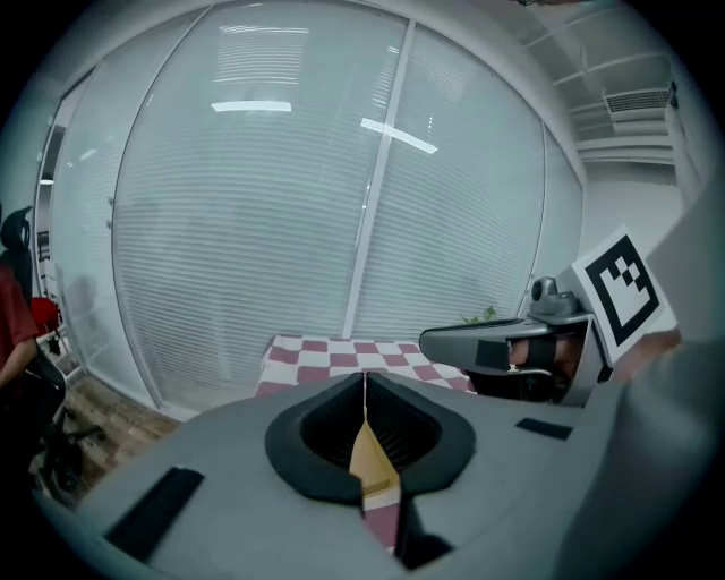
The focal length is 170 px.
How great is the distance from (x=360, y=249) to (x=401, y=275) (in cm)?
19.3

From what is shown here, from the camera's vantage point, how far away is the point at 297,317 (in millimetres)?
574

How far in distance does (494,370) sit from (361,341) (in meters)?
0.546

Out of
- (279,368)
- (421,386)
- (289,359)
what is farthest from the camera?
(289,359)

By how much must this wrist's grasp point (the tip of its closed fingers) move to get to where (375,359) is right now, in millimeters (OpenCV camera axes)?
(30, 173, 411)

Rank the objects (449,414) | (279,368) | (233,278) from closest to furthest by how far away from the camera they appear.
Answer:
(449,414) → (279,368) → (233,278)

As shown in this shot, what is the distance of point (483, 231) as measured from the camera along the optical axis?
662mm

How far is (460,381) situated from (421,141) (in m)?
0.859

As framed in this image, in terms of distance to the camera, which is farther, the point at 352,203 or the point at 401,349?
the point at 401,349

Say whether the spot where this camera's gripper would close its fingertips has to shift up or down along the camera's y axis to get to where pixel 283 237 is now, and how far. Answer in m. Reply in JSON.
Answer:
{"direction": "up", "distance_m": 0.217}

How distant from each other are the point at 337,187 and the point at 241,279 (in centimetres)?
43.1

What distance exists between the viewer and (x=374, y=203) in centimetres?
50.9

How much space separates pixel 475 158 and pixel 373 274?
0.697m

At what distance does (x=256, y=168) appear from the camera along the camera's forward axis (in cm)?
41.5

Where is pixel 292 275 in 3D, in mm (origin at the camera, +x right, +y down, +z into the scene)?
(-233, -43, 537)

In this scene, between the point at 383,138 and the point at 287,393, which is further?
the point at 383,138

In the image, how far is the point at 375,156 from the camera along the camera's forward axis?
0.475m

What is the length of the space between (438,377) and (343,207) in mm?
618

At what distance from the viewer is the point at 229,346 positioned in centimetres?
53.6

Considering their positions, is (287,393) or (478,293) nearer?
(287,393)

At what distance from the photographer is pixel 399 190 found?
54.4cm

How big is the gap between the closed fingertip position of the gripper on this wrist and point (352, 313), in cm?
48.6

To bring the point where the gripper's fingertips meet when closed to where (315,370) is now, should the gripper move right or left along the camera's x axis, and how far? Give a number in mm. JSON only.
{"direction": "left", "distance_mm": 136}

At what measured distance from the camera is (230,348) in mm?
540

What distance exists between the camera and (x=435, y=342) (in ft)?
0.424

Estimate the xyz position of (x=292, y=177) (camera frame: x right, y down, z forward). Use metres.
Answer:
(-0.220, -0.348, 0.453)

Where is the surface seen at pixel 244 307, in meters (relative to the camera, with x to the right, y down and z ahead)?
(-0.413, 0.065, 0.519)
